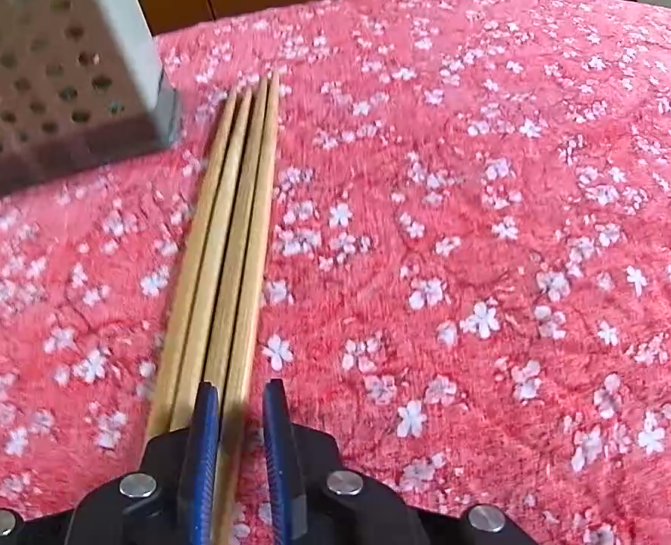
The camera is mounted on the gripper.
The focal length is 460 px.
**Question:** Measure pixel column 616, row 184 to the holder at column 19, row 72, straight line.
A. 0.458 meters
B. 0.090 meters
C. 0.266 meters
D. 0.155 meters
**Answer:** C.

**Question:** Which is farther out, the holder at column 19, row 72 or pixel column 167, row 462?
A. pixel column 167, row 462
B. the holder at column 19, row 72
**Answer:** B.

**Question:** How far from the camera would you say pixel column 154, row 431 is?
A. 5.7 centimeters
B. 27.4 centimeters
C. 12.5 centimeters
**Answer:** C.

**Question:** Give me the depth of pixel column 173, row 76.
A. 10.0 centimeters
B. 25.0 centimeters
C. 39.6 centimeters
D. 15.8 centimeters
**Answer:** B.

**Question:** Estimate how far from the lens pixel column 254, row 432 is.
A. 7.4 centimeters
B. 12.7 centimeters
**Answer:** B.

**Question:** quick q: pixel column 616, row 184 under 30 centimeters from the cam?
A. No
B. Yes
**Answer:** B.

